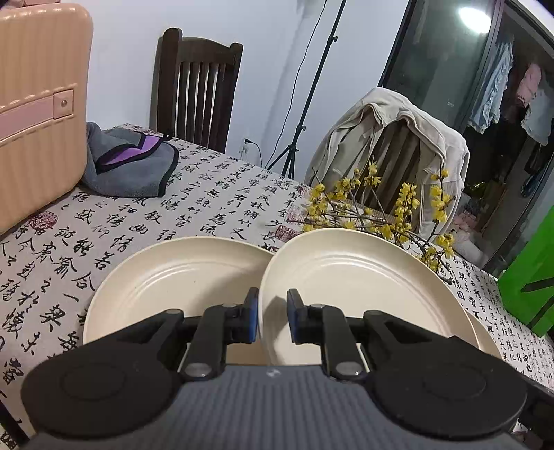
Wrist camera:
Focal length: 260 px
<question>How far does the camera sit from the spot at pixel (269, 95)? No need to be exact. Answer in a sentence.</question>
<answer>Looking through the camera, the spot at pixel (269, 95) is about 144 centimetres away.</answer>
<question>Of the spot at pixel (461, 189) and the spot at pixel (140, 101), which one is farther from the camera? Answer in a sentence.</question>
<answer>Between the spot at pixel (140, 101) and the spot at pixel (461, 189), the object deeper in the scene is the spot at pixel (461, 189).</answer>
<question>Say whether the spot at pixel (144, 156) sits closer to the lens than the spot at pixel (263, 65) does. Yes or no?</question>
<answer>Yes</answer>
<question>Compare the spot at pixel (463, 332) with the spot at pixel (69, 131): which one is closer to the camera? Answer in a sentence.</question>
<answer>In the depth comparison of the spot at pixel (463, 332) and the spot at pixel (69, 131), the closer one is the spot at pixel (463, 332).</answer>
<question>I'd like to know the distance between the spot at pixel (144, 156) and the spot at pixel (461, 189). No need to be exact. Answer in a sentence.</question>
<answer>Measured in 3D, the distance from the spot at pixel (144, 156) to the spot at pixel (461, 189) is 113 centimetres.</answer>
